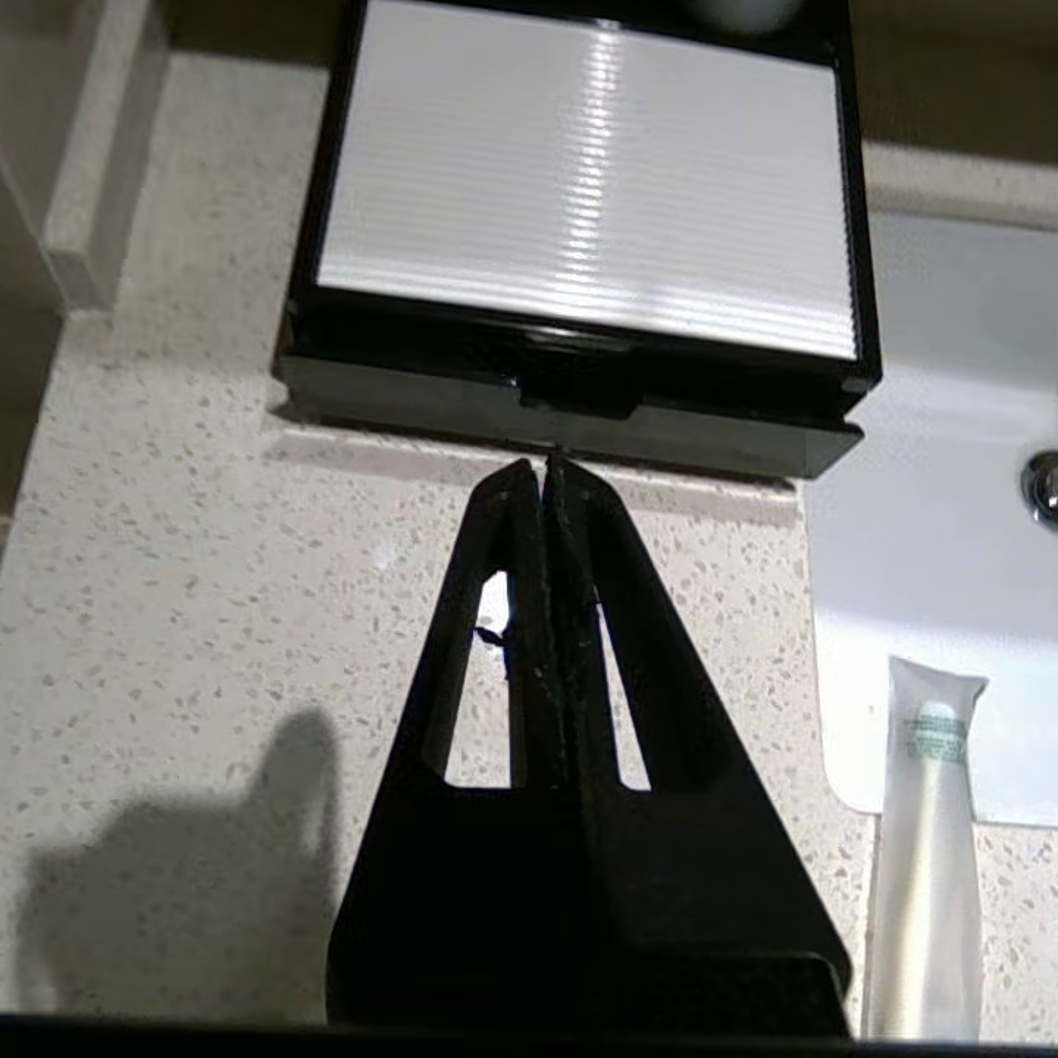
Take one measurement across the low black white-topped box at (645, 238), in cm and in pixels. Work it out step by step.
Physical size ≈ 21.6 cm
Opposite edges: (300, 238), (866, 238)
Size in pixels = 866 − 300 = 566 px
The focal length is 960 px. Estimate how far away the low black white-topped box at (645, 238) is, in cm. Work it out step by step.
Depth = focal length × physical size ÷ size in pixels = 960 × 21.6 ÷ 566 = 36.6 cm
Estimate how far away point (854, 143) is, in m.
0.398
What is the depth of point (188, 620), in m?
0.355
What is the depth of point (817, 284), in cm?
35.8
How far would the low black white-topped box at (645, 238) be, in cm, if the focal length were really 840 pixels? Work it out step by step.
Depth = focal length × physical size ÷ size in pixels = 840 × 21.6 ÷ 566 = 32.1 cm
